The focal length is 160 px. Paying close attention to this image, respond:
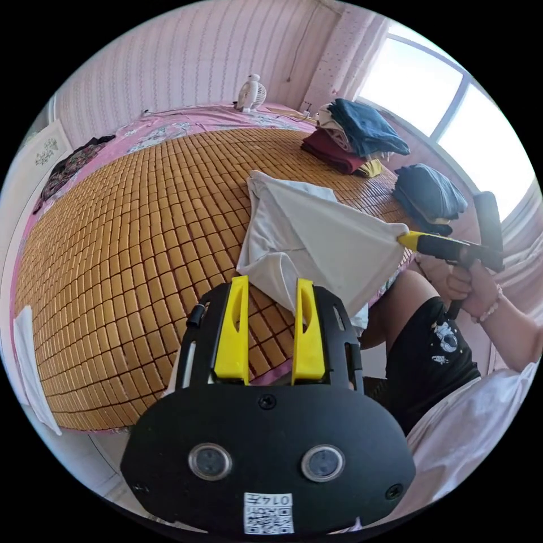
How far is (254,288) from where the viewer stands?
27.5cm

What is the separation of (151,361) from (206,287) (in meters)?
0.158

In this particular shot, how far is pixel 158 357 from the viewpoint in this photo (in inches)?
7.69

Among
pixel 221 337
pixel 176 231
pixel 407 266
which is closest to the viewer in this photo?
pixel 221 337

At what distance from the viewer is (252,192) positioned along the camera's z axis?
1.221 ft

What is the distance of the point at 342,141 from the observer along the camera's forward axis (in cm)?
49.6

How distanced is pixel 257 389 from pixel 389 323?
509 mm

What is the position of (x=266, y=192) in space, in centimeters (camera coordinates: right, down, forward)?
(-1.4, -20.2, 35.4)

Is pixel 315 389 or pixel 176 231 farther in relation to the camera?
pixel 176 231

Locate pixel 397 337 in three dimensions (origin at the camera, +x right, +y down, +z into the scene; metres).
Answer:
(0.346, 0.171, 0.342)

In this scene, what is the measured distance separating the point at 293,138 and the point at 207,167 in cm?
55.6

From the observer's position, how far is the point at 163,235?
284 mm

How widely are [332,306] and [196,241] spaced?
290mm

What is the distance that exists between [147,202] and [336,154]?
27.90 inches

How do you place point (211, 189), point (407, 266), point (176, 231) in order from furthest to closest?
point (407, 266), point (211, 189), point (176, 231)

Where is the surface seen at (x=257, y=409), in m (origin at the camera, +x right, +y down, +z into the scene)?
(-0.005, 0.046, 0.043)

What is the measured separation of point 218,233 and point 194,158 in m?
0.384

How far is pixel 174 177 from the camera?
0.371 metres

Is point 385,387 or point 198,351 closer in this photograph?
point 198,351

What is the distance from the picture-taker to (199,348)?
0.068 meters

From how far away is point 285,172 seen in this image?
0.465 meters

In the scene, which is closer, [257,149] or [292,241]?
[292,241]

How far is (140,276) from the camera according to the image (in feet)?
0.790
